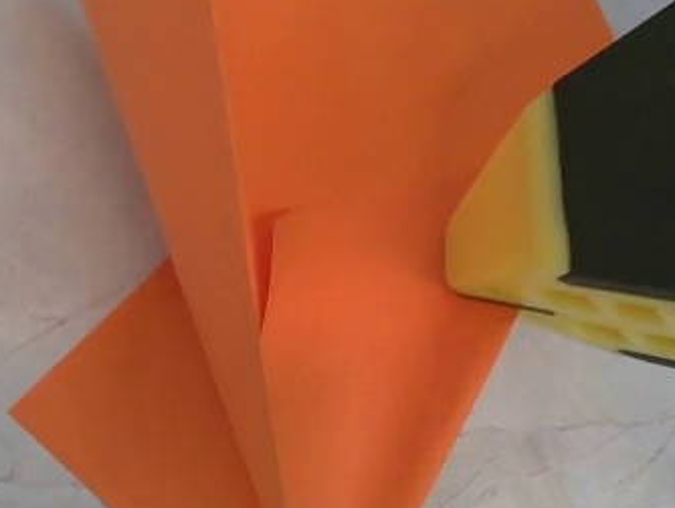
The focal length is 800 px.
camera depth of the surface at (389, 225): 0.18 m
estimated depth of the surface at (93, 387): 0.18 m
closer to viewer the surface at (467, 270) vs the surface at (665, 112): The surface at (665, 112)
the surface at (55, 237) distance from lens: 0.19 m
